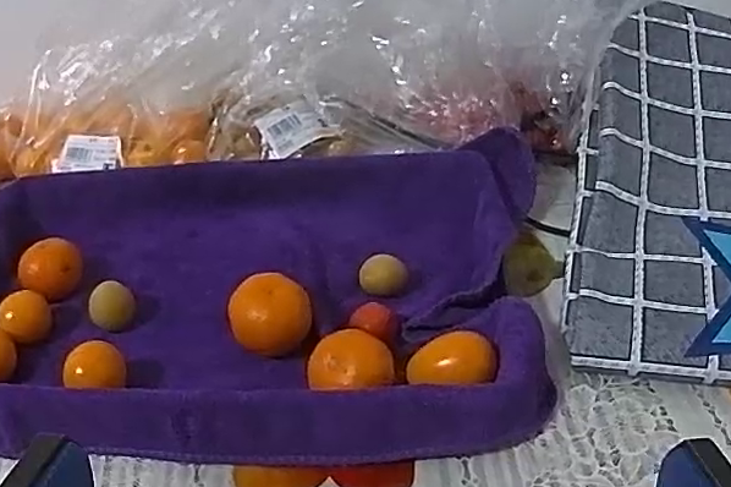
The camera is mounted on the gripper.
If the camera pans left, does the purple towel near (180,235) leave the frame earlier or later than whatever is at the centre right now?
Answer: Later
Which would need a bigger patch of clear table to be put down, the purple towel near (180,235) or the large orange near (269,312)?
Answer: The purple towel
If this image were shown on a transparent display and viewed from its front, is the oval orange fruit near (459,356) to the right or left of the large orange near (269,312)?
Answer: Right
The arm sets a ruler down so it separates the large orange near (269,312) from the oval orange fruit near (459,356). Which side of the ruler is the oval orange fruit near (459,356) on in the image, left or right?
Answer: Right
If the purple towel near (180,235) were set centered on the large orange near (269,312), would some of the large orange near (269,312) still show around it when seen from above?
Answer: No
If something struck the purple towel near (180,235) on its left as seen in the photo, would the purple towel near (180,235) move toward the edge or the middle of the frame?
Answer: The middle
